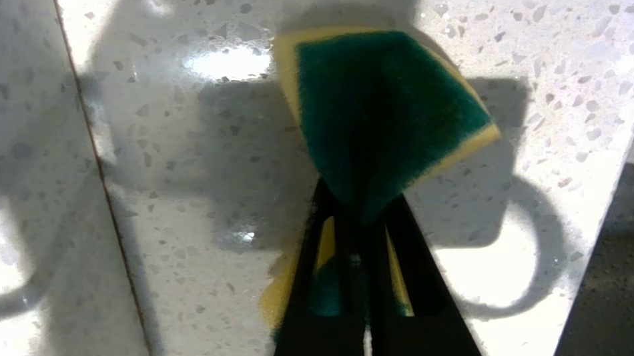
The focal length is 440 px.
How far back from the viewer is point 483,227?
0.482 feet

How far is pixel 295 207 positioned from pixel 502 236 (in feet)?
0.24

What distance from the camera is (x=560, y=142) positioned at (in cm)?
13.4

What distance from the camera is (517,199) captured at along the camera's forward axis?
5.63 inches

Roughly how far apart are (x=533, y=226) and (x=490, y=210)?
1.7 centimetres

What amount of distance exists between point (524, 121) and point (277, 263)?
0.309ft

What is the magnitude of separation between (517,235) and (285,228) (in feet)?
0.26

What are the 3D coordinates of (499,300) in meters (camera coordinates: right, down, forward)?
(0.068, 0.046, 0.159)

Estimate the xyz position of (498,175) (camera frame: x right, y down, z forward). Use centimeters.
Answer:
(5.8, -0.1, 14.0)

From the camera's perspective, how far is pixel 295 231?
15.0cm

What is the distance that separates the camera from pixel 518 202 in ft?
0.47

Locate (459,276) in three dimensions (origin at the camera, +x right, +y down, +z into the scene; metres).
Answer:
(0.051, 0.036, 0.155)

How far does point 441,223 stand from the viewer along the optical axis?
0.15 m

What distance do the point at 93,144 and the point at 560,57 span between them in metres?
0.14

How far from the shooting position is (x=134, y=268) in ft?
0.51

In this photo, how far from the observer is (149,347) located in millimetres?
171

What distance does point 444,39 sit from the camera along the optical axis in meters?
0.12
